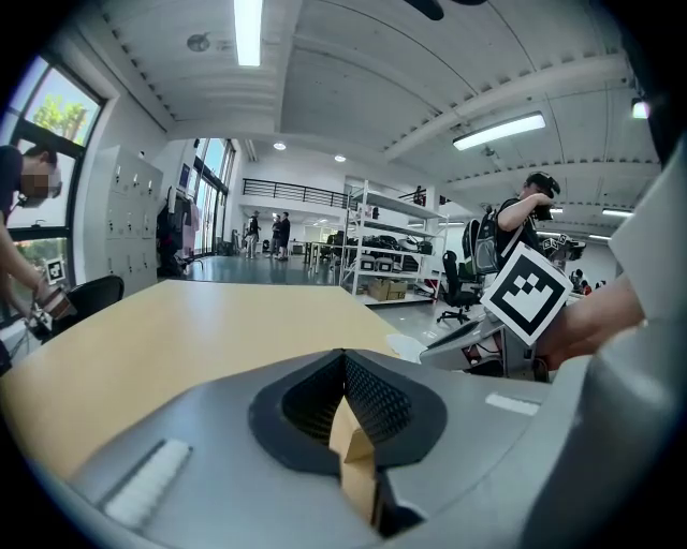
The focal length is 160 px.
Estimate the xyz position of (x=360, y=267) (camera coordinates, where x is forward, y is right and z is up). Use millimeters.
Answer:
(2394, 258, 65)

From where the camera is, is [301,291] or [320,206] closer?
[301,291]

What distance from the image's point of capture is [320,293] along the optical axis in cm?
78.2

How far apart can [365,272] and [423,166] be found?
101.59 inches

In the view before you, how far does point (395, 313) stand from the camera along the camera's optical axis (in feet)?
8.095

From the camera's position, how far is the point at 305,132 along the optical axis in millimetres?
2036

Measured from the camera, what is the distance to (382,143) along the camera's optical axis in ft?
7.451

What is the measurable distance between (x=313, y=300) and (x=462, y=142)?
98.39 inches

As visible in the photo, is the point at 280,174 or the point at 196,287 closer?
the point at 196,287

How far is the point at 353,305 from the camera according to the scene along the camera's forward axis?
662 mm

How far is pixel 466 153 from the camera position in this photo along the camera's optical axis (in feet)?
6.436

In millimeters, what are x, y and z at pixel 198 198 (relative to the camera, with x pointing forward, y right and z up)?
(3105, -3691, 1868)

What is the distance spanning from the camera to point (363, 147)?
2.430 m

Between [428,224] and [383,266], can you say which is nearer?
[383,266]

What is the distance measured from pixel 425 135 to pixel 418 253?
1.856 m

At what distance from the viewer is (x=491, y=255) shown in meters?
0.777

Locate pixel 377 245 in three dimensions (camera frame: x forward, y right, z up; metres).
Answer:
(2.456, 0.534, 0.417)

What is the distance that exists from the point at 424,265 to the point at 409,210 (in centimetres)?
121.9

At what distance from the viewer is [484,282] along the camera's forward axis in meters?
4.851

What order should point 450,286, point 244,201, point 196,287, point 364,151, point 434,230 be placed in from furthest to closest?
1. point 244,201
2. point 434,230
3. point 364,151
4. point 450,286
5. point 196,287

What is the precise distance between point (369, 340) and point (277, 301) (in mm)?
395

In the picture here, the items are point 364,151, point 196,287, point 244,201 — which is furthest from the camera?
point 244,201

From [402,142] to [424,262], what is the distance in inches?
91.67
